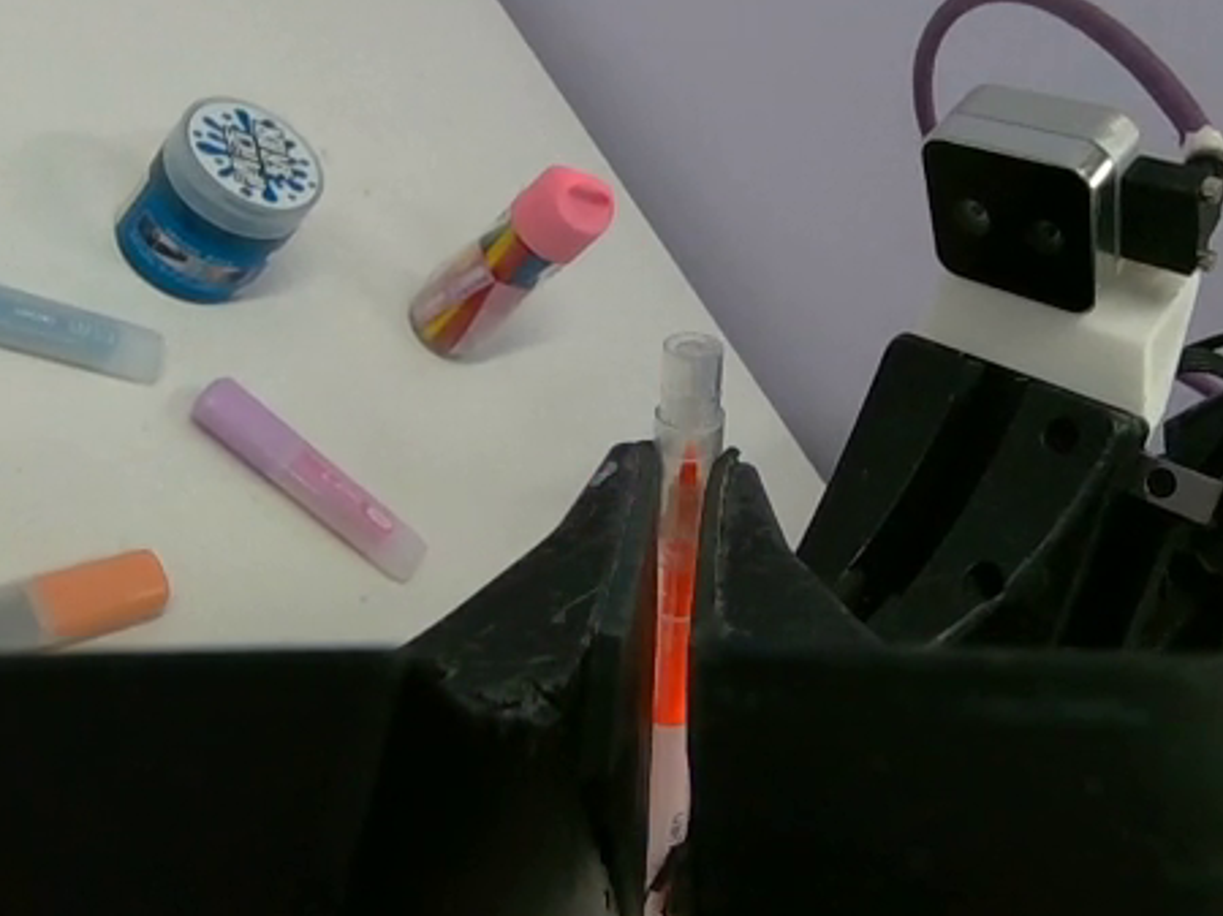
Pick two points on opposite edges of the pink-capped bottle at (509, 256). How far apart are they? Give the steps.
Physical span ≈ 3.5 cm
Edge pixels: (486, 232), (535, 283)
Apparent span = √((535 − 486)² + (283 − 232)²) = 71 px
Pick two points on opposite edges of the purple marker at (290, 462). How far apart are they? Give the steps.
Physical span ≈ 11.8 cm
Edge pixels: (202, 391), (417, 563)
Apparent span = √((417 − 202)² + (563 − 391)²) = 275 px
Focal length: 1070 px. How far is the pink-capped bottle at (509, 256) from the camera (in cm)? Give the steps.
Distance from the camera = focal length × physical span ÷ apparent span = 1070 × 3.5 ÷ 71 = 52.7 cm
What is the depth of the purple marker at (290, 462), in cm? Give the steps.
Distance from the camera = focal length × physical span ÷ apparent span = 1070 × 11.8 ÷ 275 = 45.9 cm
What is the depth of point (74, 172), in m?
0.472
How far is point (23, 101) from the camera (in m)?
0.472
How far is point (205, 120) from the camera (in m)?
0.449
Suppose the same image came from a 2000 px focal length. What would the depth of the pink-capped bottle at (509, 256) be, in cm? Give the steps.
Distance from the camera = focal length × physical span ÷ apparent span = 2000 × 3.5 ÷ 71 = 98.6 cm
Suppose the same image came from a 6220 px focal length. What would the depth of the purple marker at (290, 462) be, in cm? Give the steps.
Distance from the camera = focal length × physical span ÷ apparent span = 6220 × 11.8 ÷ 275 = 266.9 cm
